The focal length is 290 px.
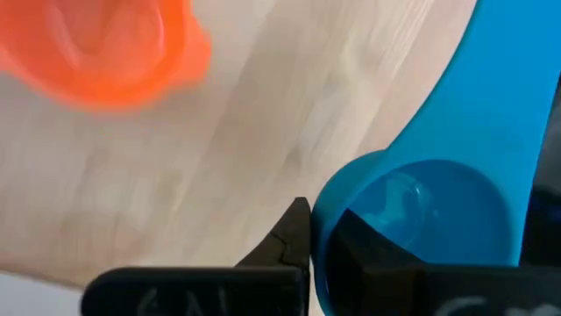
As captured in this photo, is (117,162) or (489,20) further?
(117,162)

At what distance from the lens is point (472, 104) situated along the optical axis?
0.272 feet

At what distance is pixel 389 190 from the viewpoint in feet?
0.374

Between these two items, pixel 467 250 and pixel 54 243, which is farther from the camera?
pixel 54 243

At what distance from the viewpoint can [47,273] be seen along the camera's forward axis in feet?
0.435

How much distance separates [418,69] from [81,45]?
0.197m

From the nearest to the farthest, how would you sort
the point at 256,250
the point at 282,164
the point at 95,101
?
1. the point at 256,250
2. the point at 95,101
3. the point at 282,164

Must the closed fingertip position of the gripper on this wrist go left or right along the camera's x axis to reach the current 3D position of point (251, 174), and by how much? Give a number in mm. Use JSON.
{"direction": "left", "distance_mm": 29}

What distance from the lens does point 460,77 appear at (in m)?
0.080

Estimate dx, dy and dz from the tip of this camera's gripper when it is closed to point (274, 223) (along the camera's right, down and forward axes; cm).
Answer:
(-1.5, 2.3, 7.4)

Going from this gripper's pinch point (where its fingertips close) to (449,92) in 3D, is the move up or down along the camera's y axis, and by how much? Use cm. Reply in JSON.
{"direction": "up", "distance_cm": 3.8}

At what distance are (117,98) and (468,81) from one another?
0.366 feet

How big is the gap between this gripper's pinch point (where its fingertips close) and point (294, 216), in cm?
2.5

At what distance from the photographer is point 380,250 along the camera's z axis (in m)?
0.064

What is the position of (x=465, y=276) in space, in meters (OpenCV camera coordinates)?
(0.022, 0.014, 0.034)

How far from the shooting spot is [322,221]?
0.084 meters

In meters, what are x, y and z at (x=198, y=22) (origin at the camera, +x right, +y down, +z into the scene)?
(-0.038, -0.063, 0.129)

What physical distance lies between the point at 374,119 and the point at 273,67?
8.4 cm

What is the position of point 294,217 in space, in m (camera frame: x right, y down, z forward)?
(0.003, 0.017, 0.084)

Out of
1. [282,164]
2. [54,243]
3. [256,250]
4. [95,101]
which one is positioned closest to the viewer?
[256,250]

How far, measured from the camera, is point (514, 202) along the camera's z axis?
0.093 m

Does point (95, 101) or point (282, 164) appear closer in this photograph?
point (95, 101)

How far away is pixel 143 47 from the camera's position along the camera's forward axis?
11.2 centimetres

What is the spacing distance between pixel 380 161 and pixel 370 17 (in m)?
0.122

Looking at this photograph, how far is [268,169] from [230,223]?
0.039 metres

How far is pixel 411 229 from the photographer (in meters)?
0.119

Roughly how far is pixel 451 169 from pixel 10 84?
166 millimetres
